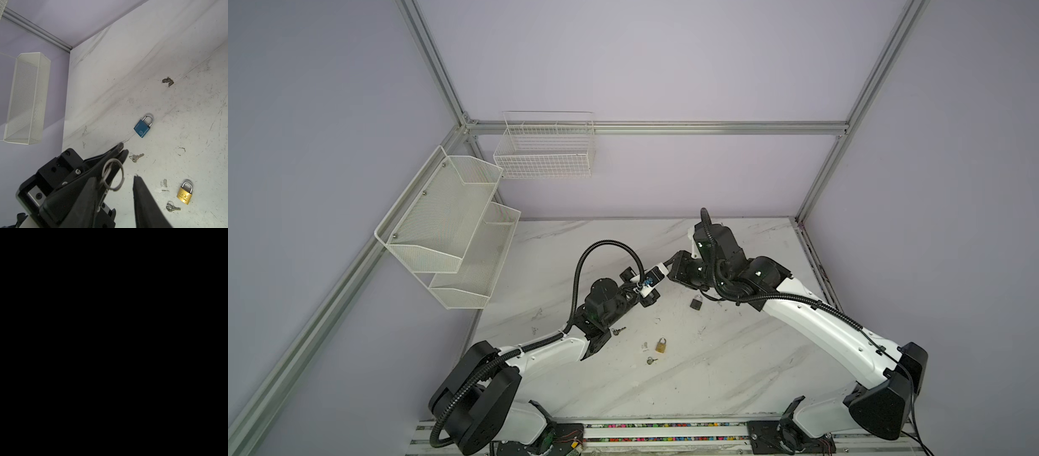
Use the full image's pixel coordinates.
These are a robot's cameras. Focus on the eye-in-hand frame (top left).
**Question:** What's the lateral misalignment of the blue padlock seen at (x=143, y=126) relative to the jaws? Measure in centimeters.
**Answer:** right 8.7 cm

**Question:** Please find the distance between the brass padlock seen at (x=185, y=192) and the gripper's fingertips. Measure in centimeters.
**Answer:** 27.4 cm

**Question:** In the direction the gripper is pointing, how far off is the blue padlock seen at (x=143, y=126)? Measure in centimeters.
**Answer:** 24.2 cm

